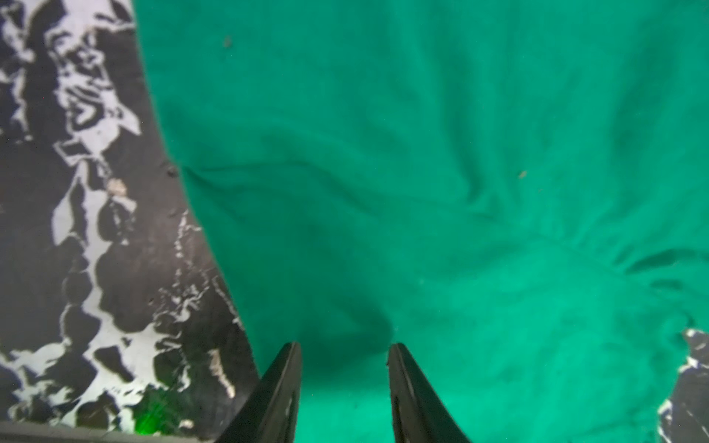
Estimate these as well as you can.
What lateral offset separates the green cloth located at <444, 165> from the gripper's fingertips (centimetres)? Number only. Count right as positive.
3.5

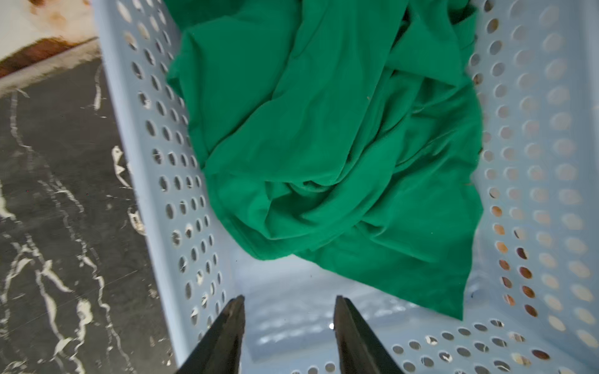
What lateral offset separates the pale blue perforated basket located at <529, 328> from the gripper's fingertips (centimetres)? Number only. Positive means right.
19.3

